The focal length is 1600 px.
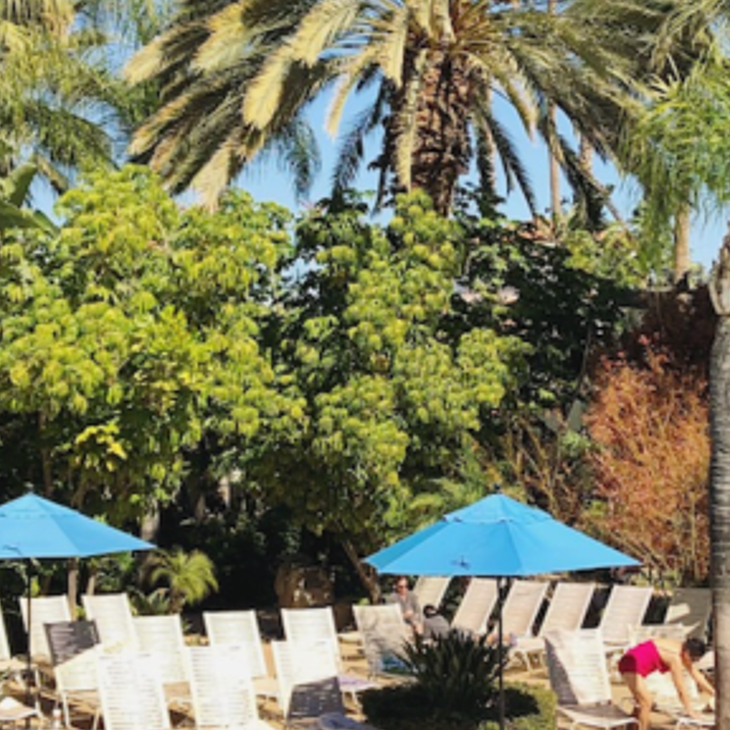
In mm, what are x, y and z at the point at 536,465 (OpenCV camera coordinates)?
(2461, 1439, 22900)

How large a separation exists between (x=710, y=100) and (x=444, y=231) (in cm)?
977

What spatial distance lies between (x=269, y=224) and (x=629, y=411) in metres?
5.72

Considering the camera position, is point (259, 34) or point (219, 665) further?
point (259, 34)

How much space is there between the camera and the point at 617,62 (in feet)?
69.9

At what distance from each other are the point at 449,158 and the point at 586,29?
2719 mm

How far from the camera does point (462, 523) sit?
1356 centimetres

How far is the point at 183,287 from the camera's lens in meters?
21.6

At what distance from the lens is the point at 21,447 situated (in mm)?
23594

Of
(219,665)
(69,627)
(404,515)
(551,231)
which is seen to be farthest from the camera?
(551,231)

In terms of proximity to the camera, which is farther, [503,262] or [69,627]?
[503,262]

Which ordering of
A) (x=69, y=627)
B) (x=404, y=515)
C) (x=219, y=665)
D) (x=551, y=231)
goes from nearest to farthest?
(x=219, y=665)
(x=69, y=627)
(x=404, y=515)
(x=551, y=231)

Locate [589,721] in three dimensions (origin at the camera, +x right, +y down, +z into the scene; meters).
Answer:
(1.98, 3.14, 14.10)

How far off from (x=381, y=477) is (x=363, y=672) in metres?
3.61

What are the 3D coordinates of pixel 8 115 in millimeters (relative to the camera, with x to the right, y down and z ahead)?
(-5293, -3735, 24269)

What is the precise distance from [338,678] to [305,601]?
9999mm

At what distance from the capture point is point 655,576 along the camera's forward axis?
21.4 metres

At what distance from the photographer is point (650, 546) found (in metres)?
21.0

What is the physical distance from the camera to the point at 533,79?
22.1 metres

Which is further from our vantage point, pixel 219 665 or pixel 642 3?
pixel 642 3

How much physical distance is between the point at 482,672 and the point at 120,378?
332 inches

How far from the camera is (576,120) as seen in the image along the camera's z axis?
2198 cm

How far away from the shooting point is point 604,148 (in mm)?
21701
